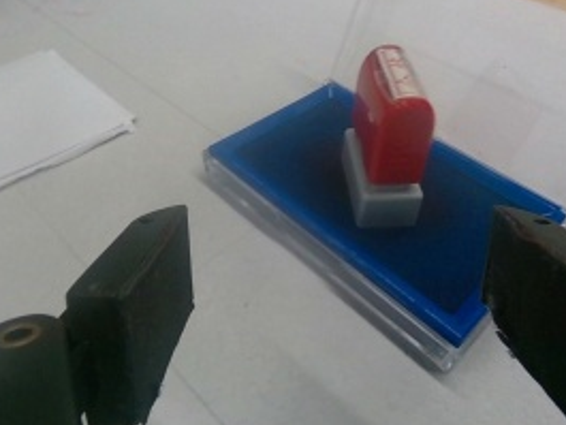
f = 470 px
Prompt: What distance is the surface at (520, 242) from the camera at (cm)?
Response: 8.7

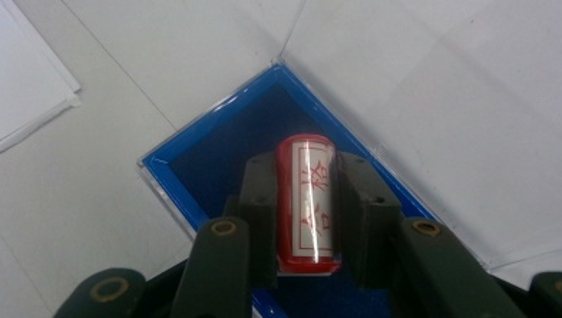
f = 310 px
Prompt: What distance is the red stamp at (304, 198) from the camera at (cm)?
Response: 8.8

